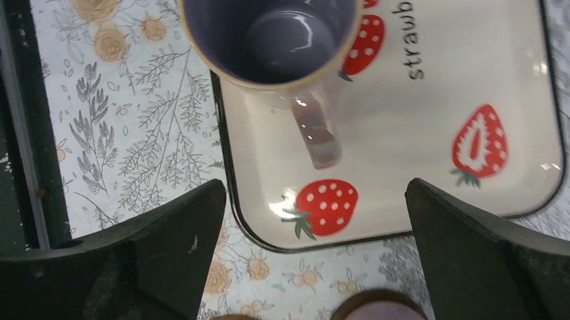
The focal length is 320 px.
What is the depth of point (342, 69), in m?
0.264
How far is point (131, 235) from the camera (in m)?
0.082
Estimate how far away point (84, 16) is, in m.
0.268
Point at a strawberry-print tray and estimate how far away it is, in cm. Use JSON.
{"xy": [442, 95], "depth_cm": 26.3}
